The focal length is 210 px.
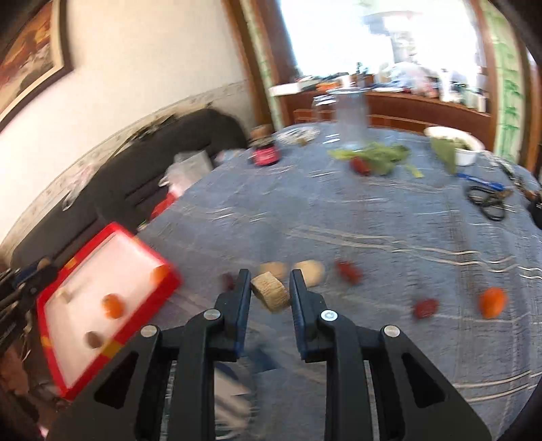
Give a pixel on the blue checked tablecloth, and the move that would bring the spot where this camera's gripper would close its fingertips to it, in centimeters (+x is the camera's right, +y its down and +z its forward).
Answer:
(373,237), offset (12.9, -1.9, 10.6)

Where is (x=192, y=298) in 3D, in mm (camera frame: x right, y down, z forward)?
(-92, 90, 230)

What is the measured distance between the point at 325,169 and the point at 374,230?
18.9 centimetres

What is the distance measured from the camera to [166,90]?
3.556 feet

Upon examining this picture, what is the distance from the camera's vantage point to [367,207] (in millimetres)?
279

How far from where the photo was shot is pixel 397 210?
258 millimetres

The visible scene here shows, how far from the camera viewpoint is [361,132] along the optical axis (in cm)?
38.1

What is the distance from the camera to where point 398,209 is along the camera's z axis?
25.9 centimetres

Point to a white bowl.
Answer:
(457, 144)

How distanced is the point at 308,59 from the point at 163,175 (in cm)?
117.5

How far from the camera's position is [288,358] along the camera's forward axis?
0.511ft

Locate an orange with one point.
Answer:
(493, 302)

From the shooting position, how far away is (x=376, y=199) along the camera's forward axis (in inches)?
11.26

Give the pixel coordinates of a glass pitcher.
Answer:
(349, 122)

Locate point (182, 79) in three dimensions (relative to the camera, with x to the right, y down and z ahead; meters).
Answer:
(-0.605, -1.023, 1.125)

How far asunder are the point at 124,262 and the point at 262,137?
37.4 centimetres

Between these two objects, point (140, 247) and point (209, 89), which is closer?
point (140, 247)

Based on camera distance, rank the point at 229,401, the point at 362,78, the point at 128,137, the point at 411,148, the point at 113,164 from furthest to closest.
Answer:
1. the point at 128,137
2. the point at 113,164
3. the point at 362,78
4. the point at 411,148
5. the point at 229,401

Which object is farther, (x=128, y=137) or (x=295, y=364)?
(x=128, y=137)

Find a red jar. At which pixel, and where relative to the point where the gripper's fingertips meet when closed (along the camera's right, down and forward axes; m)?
(266, 151), offset (-0.005, -0.198, 0.317)

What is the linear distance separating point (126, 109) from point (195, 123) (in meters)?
0.501

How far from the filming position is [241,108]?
1521mm

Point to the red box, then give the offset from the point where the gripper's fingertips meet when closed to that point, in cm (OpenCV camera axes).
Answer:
[112, 231], offset (-34.1, -2.1, 23.3)
